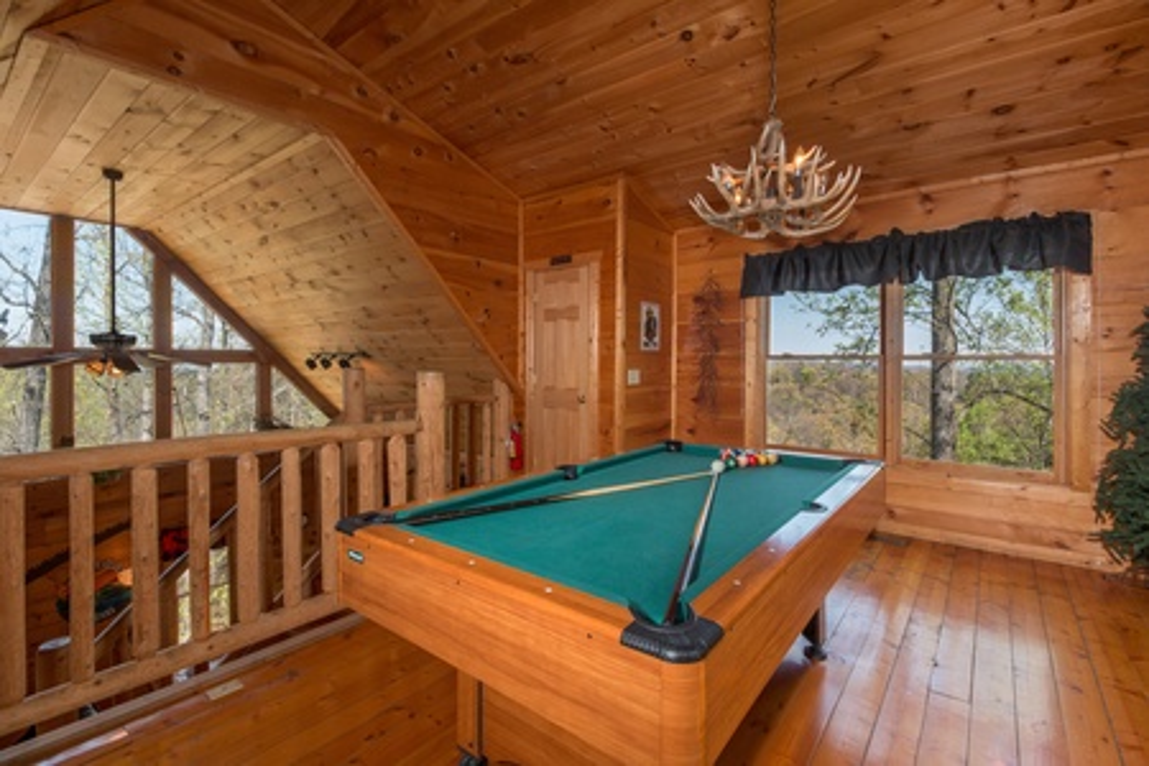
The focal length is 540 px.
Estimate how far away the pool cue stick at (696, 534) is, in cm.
113.7
